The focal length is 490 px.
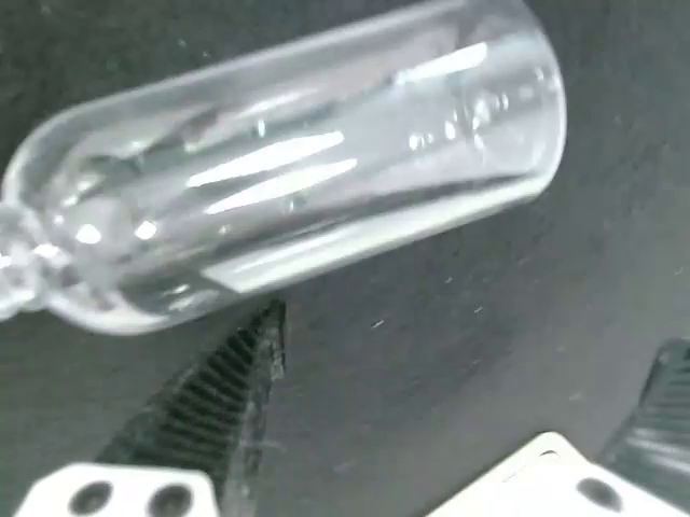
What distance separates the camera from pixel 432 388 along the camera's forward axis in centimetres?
17.9

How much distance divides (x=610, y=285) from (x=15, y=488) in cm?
20.4

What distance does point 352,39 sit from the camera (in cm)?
10.9

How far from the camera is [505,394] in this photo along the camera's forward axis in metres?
0.195

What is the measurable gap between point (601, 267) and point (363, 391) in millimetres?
93

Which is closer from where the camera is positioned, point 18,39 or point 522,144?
point 18,39

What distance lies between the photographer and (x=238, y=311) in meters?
0.129

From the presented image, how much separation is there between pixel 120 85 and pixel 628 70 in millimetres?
125

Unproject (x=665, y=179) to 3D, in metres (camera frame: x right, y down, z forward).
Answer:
(0.104, -0.023, 0.157)

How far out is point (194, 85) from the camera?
4.07 inches

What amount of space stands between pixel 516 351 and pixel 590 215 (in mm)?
58

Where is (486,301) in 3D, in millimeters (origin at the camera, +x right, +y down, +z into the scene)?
(49, 16, 162)

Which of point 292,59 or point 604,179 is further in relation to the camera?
point 604,179

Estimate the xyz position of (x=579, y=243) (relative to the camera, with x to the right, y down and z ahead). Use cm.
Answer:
(7.8, -0.3, 16.1)

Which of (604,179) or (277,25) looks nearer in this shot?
(277,25)

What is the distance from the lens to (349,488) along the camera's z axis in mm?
194

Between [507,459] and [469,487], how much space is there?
0.021 meters

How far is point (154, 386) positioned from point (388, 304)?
7.1 cm

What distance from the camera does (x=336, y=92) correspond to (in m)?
0.114

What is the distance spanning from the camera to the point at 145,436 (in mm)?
83

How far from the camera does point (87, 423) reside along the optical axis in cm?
13.8
